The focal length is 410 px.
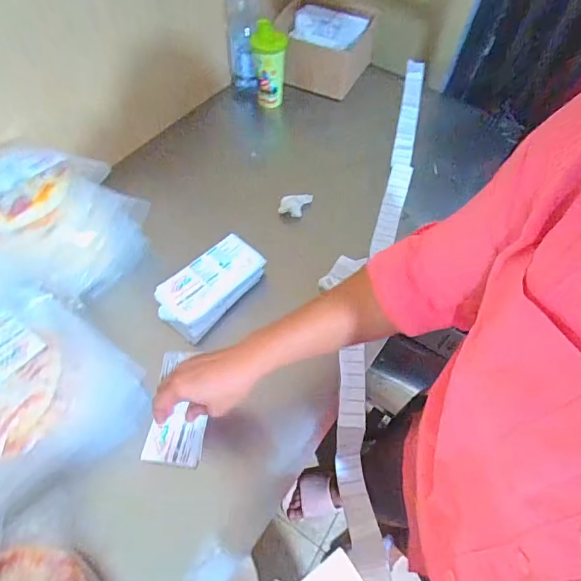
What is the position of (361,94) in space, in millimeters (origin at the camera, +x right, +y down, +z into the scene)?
(167, -459, 955)

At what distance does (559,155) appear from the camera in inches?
8.33

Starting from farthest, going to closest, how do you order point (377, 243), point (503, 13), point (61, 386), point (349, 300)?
point (503, 13) > point (377, 243) > point (61, 386) > point (349, 300)

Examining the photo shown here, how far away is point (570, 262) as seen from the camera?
206 millimetres

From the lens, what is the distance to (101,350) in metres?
0.501

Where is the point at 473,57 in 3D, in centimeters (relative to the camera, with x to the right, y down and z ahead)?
(46.8, -59.6, 104.3)

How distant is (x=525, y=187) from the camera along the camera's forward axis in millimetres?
241

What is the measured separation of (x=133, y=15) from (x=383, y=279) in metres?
0.645

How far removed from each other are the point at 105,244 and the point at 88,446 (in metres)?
0.281

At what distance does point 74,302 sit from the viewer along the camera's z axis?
57.5 cm

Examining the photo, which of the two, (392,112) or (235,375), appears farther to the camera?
(392,112)

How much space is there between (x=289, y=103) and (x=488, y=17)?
55.2cm

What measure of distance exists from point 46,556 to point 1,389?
7.06 inches

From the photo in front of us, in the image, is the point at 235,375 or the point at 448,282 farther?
the point at 235,375

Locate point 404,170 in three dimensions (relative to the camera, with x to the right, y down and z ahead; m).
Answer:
(0.216, -0.227, 0.772)

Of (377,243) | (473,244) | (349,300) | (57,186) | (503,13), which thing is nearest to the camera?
(473,244)

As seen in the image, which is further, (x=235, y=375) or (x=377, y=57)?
(x=377, y=57)

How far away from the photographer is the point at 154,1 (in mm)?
642

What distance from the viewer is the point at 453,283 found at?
0.356 metres

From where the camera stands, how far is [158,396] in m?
0.436

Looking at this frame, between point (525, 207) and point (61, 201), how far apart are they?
0.535 metres

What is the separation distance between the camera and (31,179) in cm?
52.2

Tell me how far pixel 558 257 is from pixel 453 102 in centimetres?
95.2
